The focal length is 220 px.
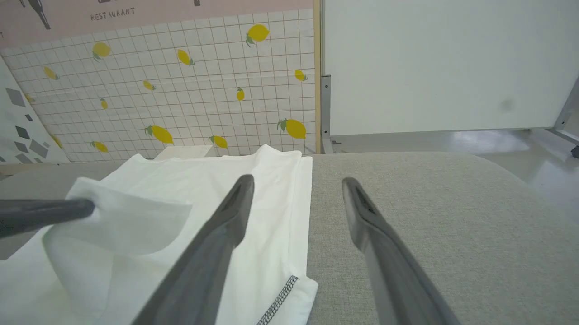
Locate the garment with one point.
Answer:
[122,216]

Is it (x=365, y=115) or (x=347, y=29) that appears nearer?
(x=347, y=29)

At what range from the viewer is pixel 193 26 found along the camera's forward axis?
0.74 m

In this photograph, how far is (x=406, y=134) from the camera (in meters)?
1.10

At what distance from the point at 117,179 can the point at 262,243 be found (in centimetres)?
31.6

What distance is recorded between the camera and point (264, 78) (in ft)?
2.67

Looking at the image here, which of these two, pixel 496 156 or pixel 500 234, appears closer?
pixel 500 234

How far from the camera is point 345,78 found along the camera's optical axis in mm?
938

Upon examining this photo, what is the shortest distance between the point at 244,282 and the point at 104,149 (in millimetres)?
1191

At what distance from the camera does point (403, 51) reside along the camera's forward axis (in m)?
0.86

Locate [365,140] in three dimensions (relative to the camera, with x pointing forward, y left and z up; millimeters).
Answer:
(1124, -385, 105)

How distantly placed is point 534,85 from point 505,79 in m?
0.14

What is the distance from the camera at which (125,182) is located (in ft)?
1.25

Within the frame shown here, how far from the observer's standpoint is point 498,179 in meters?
0.32

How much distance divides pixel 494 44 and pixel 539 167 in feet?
1.85

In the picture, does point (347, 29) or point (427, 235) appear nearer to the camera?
point (427, 235)

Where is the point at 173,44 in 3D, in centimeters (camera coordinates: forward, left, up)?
(77.5, 40.8, 41.2)

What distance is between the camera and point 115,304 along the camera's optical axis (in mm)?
199
